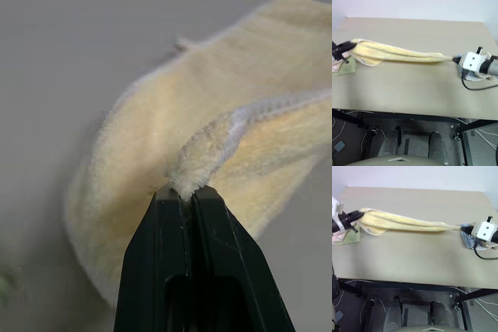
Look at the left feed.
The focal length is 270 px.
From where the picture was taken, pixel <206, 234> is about 6.7 centimetres away.
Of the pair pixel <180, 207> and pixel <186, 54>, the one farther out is pixel <186, 54>.
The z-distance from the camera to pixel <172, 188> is 8.1 centimetres.
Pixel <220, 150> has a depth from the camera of 8.7 centimetres.
